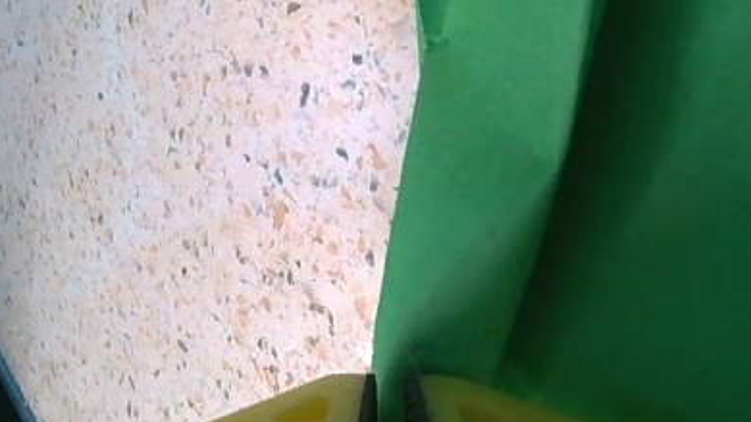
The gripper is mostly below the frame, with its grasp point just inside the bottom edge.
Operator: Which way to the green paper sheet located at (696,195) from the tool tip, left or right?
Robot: Right.
